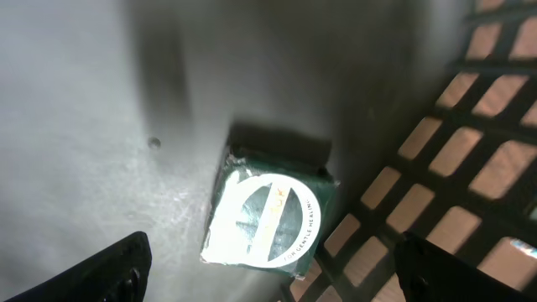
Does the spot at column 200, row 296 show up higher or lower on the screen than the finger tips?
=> lower
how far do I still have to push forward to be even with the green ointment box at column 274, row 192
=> about 5.1cm
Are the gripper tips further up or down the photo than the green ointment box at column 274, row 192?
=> down
